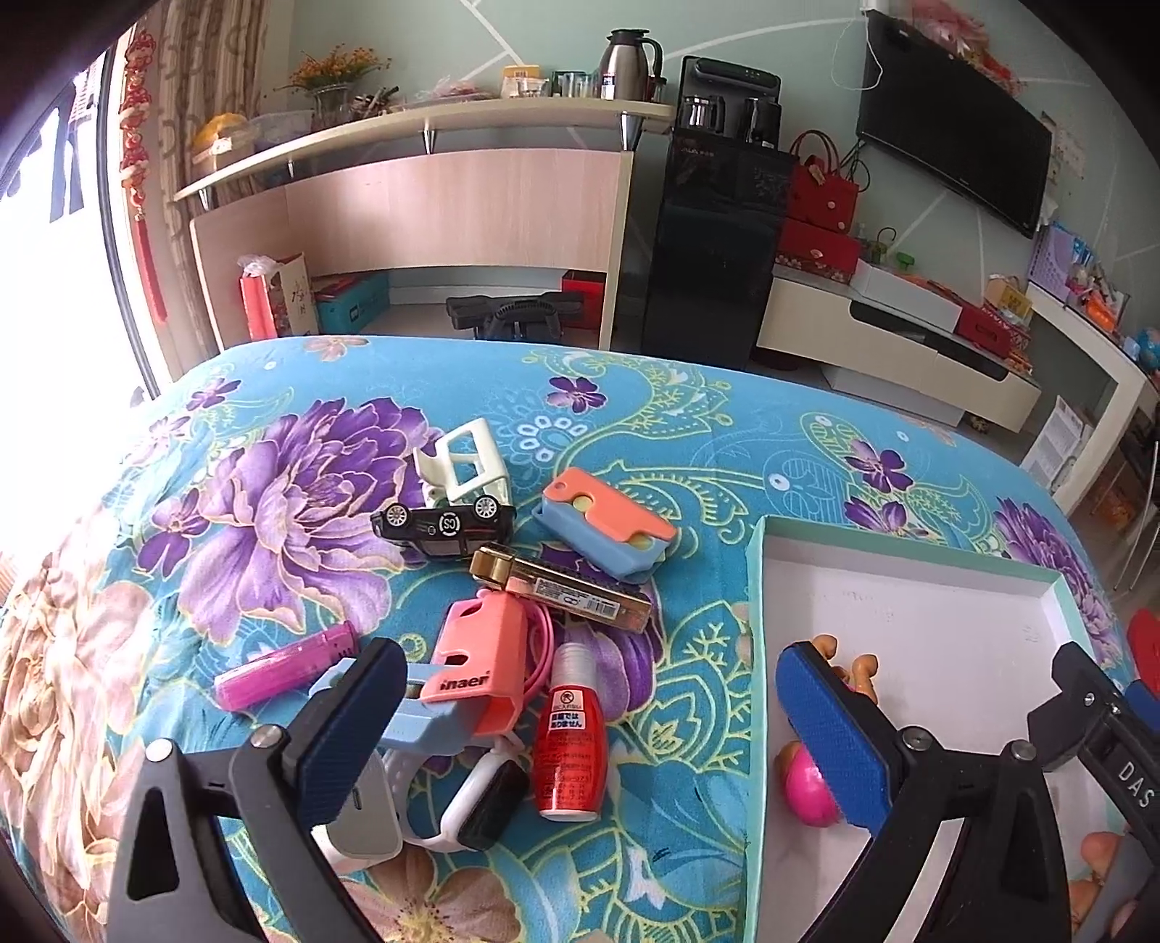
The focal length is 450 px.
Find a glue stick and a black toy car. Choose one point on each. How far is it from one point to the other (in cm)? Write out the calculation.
Glue stick: pixel (570, 751), depth ≈ 14.7 cm
Black toy car: pixel (449, 532), depth ≈ 20.5 cm
Gap across the image ≈ 9.8 cm
Depth gap = 20.5 - 14.7 = 5.8 cm
Straight-line distance = √(gap across the image² + depth gap²) = √(9.8² + 5.8²) = 11.4 cm
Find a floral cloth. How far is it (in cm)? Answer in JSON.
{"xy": [231, 538], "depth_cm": 21.0}
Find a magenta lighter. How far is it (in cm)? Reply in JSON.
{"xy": [291, 666], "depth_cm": 16.0}
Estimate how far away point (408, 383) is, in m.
0.33
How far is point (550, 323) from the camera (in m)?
1.04
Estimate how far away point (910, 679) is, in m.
0.18
